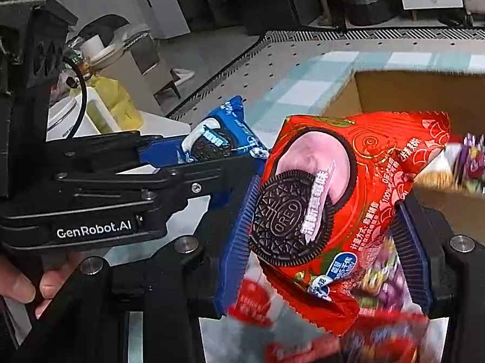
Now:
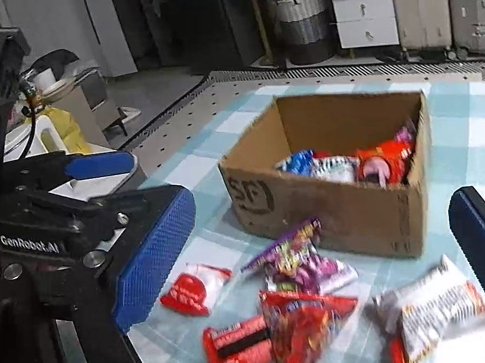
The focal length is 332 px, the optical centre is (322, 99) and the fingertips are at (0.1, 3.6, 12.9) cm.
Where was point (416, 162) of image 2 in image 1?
out of view
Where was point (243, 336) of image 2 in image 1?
[314, 359]
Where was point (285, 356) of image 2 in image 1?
out of view
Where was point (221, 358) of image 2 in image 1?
out of view
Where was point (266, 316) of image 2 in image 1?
[343, 340]
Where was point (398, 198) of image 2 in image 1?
out of view
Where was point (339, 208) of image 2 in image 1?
[437, 216]
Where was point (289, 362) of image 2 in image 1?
out of view
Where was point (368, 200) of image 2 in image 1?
[475, 210]
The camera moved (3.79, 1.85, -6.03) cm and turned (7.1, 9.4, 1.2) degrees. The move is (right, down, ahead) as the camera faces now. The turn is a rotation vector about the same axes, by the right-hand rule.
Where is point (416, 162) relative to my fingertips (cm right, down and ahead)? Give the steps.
Match in image 1: out of view, so can't triangulate
Depth ≈ 28.2 cm
Right of the camera ≈ 8.4 cm
Down from the camera ≈ 5.5 cm
Offset = (right, down, depth) − fingertips = (8.4, 5.5, 28.2) − (0.1, 3.6, 12.9) = (8.3, 1.9, 15.3) cm
Between the fingers? no
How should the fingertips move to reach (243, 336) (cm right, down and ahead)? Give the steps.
Match in image 1: (314, 359)
Lens distortion: too large to triangulate
Depth ≈ 23.0 cm
Right of the camera ≈ -7.0 cm
Down from the camera ≈ 20.8 cm
Offset = (right, down, depth) − fingertips = (-7.0, 20.8, 23.0) − (0.1, 3.6, 12.9) = (-7.1, 17.2, 10.1) cm
Between the fingers? no
